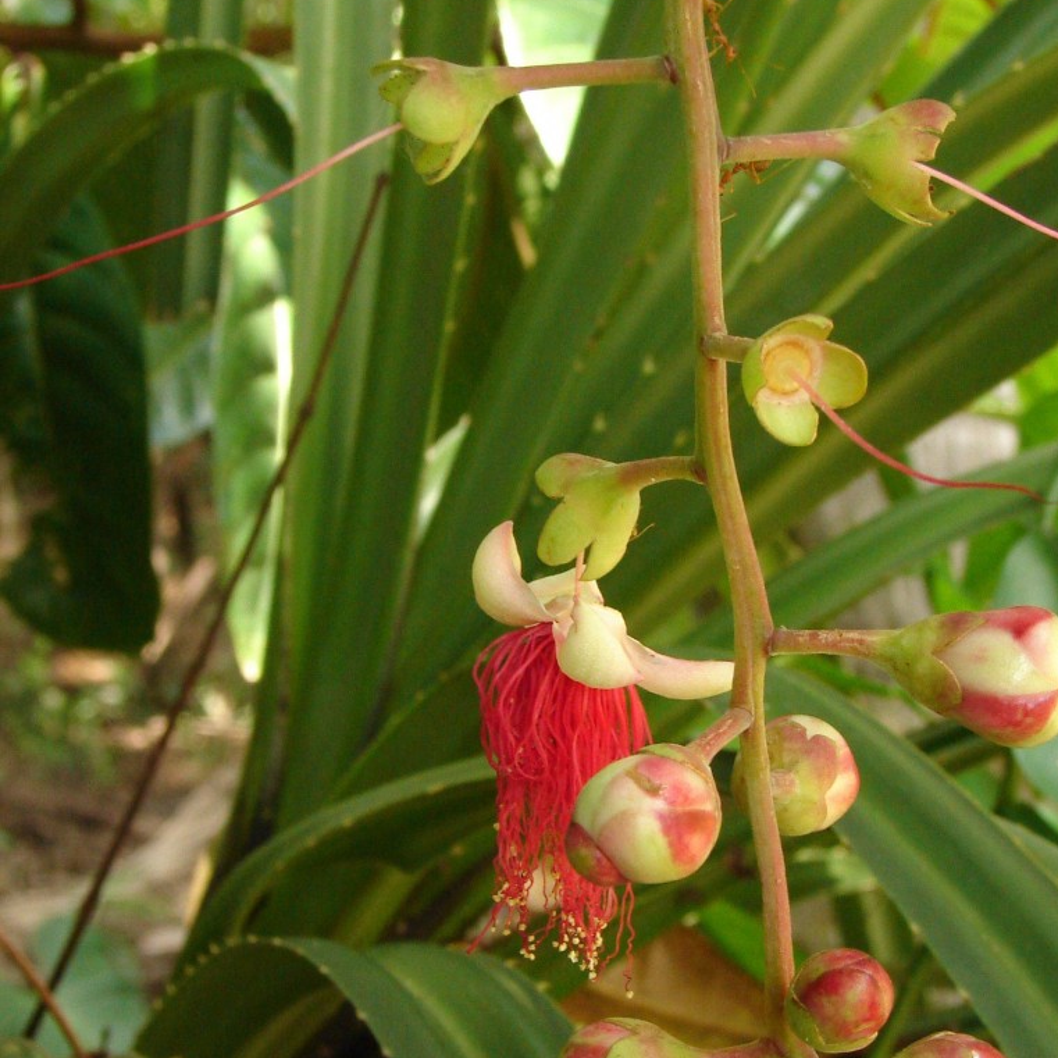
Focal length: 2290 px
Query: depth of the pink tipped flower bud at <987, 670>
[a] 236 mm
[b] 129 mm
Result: a
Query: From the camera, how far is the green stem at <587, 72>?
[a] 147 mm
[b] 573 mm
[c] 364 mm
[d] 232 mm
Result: d
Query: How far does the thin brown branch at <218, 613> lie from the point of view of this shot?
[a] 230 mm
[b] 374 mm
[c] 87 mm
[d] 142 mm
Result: b
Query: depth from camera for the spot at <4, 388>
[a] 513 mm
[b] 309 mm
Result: a
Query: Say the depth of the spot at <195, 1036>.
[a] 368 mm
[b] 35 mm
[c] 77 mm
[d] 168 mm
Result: a
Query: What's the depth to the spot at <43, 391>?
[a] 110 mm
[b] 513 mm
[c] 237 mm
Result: b
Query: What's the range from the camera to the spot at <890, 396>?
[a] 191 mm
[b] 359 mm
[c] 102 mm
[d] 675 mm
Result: b
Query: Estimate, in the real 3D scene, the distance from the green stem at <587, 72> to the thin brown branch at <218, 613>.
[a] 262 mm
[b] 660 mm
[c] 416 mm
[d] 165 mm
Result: d
